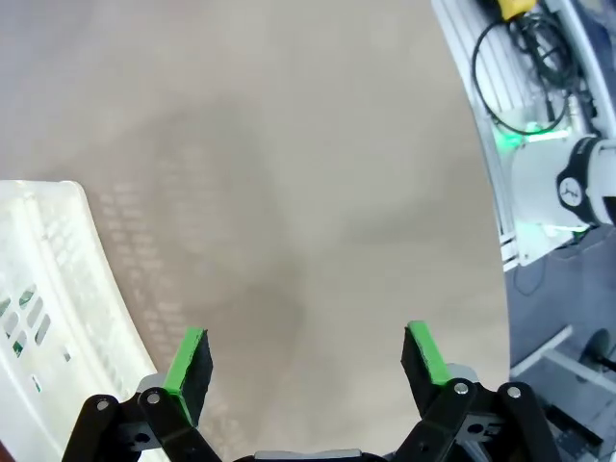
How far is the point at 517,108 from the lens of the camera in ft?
1.49

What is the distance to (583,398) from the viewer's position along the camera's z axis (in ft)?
5.20

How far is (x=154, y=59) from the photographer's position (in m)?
0.25

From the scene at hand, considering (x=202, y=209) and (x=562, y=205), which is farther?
(x=562, y=205)

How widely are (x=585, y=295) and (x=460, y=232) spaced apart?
1.95m

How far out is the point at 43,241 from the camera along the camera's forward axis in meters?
0.17

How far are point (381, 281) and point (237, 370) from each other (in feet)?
0.50

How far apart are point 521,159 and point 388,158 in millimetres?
290

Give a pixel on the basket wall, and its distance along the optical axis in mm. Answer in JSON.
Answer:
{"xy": [48, 290], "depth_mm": 169}

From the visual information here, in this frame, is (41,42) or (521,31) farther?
(521,31)

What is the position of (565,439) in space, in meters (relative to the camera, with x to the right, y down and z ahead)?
(0.944, 0.736, 0.854)

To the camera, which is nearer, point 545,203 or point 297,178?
point 297,178

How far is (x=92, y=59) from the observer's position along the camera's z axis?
0.24m

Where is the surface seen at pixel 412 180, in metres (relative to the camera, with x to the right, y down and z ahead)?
(0.095, -0.051, 0.301)

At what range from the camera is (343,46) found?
10.86 inches

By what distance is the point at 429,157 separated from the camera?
301 millimetres

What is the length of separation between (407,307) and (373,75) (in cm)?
21.5

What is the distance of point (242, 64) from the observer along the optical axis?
265mm
